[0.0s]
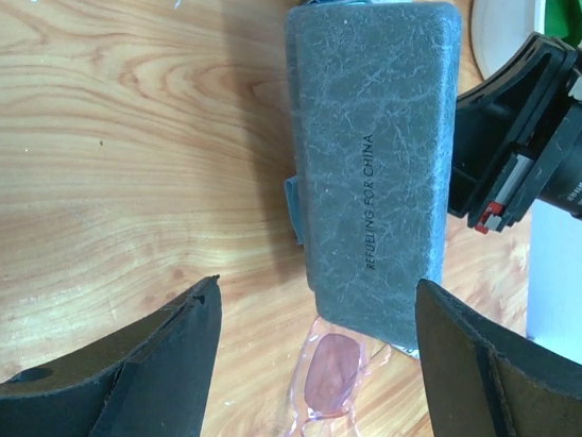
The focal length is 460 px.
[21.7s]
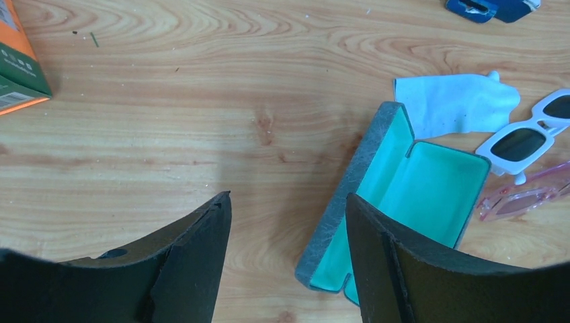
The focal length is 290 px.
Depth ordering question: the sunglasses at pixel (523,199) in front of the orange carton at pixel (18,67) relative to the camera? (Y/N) N
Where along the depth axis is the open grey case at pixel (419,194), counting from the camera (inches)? 10.2 inches.
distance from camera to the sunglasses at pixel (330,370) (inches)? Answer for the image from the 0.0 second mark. The sunglasses at pixel (330,370) sits about 13.2 inches away.
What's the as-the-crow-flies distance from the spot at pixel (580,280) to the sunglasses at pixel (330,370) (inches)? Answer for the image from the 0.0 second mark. Looks like 24.8 inches.
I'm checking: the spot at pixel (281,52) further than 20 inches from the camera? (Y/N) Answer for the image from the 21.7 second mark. N
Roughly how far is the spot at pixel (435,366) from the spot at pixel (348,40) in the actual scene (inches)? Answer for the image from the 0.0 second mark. 5.3 inches
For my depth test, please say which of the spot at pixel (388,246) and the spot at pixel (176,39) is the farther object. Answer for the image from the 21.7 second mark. The spot at pixel (176,39), by depth.
